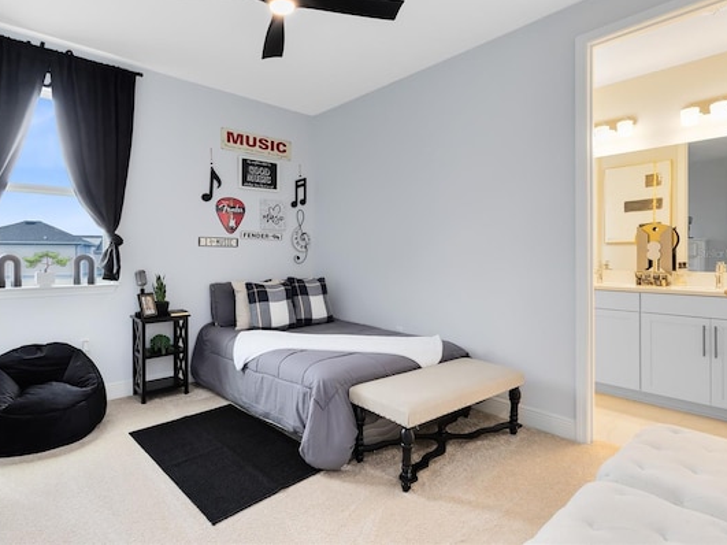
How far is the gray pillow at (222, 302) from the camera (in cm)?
379.9
